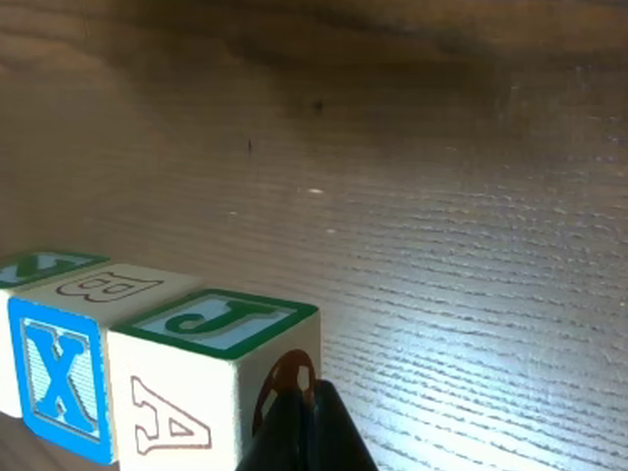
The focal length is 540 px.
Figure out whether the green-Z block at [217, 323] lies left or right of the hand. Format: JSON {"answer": "left"}
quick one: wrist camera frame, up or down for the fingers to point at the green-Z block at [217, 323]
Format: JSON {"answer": "up"}
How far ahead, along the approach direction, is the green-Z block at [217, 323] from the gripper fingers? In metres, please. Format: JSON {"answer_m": 0.011}
